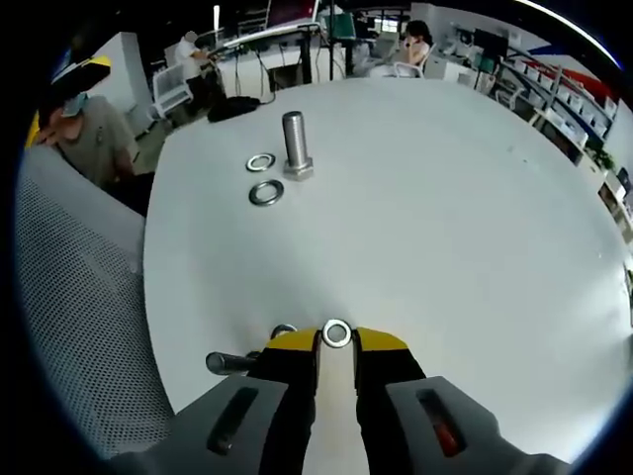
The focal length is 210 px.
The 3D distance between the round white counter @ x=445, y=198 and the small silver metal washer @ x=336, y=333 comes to 0.165 m.
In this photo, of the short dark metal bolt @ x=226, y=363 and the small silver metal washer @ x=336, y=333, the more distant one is the small silver metal washer.
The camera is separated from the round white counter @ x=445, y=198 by 0.188 m.
